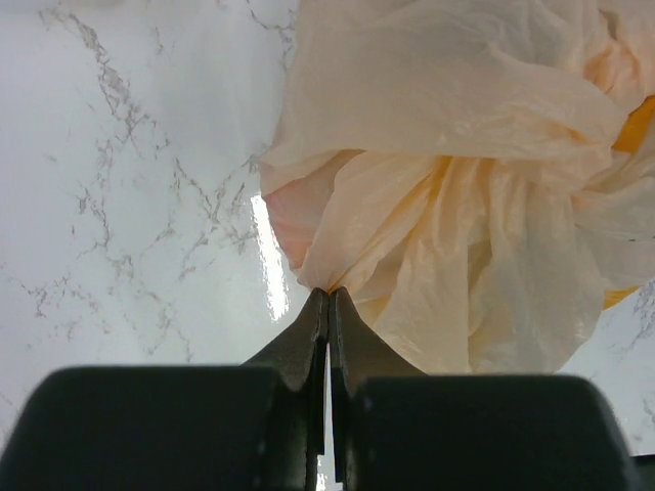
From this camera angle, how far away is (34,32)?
28.3 cm

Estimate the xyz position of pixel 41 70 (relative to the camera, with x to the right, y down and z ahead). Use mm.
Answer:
(-212, -128, 287)

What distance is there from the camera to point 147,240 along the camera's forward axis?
310 mm

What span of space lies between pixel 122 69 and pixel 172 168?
0.078 meters

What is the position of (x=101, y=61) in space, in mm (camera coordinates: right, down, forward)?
(-167, -134, 286)

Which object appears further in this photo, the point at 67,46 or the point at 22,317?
the point at 22,317

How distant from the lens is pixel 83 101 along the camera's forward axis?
291mm

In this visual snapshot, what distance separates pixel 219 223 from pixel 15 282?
174mm

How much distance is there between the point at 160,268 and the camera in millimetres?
314

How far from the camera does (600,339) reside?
322 millimetres

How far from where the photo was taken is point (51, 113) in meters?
0.293

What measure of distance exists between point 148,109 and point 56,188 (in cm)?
9.5

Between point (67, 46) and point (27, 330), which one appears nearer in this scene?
point (67, 46)

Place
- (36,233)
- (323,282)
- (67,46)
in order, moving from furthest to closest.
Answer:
(36,233), (67,46), (323,282)

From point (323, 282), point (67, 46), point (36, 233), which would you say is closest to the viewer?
point (323, 282)

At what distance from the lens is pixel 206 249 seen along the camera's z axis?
12.24 inches

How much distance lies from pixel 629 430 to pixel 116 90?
1.620ft

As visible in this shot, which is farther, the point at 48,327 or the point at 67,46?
the point at 48,327

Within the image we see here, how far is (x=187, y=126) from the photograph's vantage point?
29.4 centimetres

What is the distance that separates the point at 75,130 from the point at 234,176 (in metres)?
0.123

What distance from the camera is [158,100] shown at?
29.1cm

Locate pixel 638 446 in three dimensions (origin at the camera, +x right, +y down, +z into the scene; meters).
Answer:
(0.260, 0.171, 0.339)

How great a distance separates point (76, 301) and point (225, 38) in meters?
0.235
